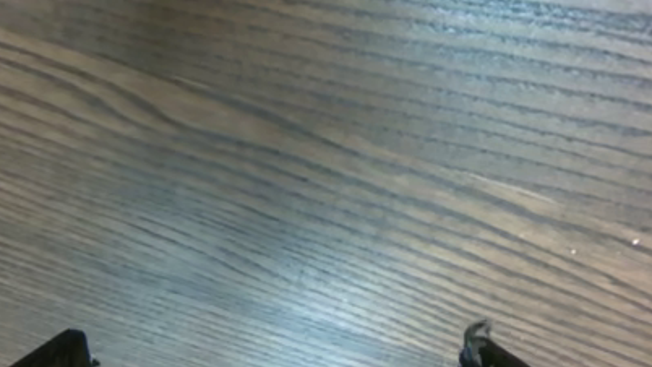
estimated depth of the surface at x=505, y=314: 198mm
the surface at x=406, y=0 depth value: 155mm
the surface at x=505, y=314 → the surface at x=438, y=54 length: 98mm
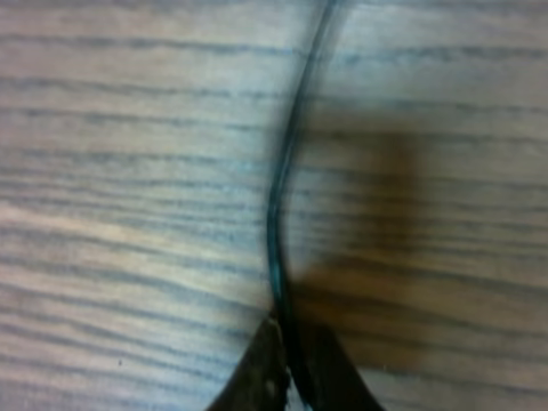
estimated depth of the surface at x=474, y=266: 88mm
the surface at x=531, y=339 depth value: 89mm
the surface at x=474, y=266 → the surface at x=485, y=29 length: 56mm
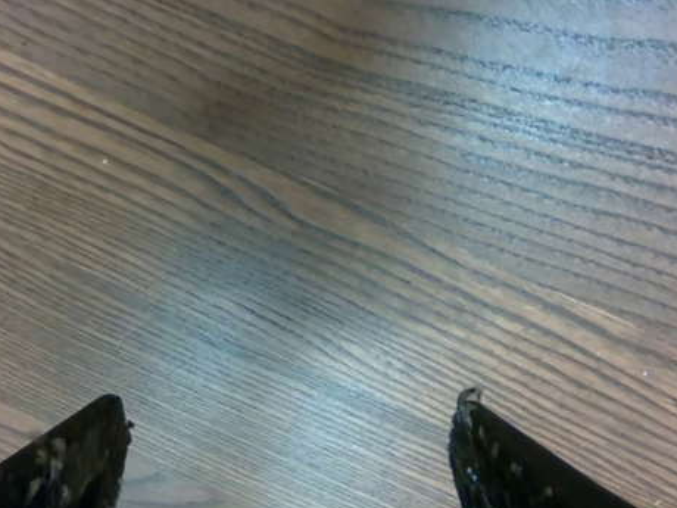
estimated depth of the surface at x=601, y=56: 149mm
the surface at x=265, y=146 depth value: 163mm
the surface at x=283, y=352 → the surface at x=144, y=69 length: 118mm
